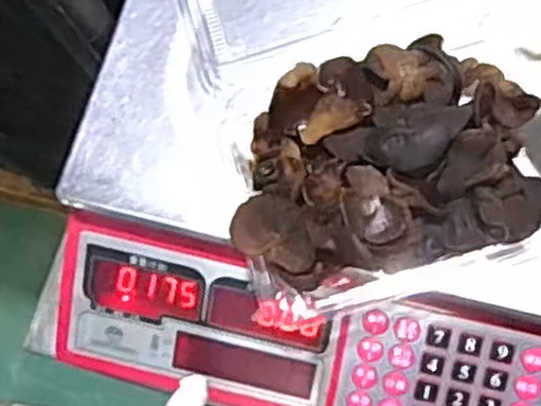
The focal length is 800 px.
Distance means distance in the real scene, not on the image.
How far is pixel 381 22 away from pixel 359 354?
18.8 centimetres

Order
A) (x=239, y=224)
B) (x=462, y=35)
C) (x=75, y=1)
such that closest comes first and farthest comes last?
(x=239, y=224) → (x=462, y=35) → (x=75, y=1)

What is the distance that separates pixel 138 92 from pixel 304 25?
3.95 inches

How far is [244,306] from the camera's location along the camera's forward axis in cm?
46.8

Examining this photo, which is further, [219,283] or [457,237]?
[219,283]

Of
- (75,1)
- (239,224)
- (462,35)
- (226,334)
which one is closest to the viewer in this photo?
(239,224)

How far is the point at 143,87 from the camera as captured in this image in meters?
0.458

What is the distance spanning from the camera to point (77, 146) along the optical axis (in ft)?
1.491

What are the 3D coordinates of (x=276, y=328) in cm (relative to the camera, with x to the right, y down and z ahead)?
(0.4, 7.1, 46.3)

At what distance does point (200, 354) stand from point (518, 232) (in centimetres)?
20.7

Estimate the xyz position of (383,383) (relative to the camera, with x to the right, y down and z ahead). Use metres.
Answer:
(0.065, 0.102, 0.457)

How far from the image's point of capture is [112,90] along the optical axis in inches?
18.08

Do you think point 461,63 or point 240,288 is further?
point 240,288

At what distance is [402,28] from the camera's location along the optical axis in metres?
0.440

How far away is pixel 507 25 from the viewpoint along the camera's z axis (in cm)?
42.6

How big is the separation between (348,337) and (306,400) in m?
0.047

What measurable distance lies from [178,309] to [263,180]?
0.382ft

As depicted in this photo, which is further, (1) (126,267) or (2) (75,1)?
(2) (75,1)

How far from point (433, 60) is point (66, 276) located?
250 mm

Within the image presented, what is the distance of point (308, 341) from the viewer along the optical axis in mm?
463

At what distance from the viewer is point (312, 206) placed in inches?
15.77

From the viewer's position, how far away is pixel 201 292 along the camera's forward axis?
47.3cm

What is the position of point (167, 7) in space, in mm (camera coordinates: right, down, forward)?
(-58, -111, 464)
